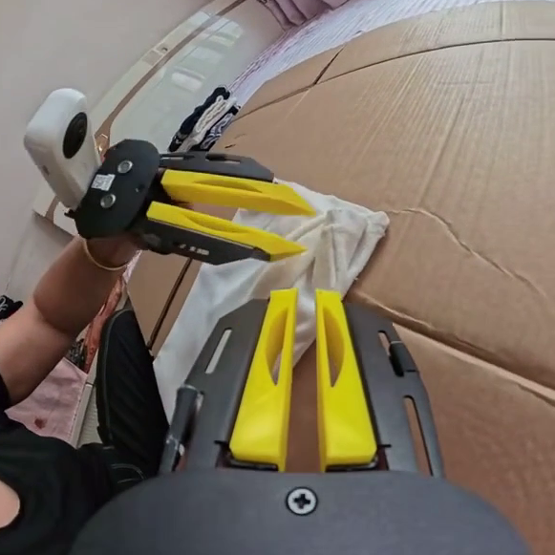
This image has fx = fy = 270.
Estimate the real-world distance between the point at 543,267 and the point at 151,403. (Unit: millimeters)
1599 millimeters

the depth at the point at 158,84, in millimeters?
2450 millimeters

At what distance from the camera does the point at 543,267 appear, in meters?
0.238 meters

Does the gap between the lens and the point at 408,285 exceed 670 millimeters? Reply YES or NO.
NO

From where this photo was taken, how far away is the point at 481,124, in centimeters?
39.3 centimeters

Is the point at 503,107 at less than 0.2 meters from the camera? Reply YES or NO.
NO

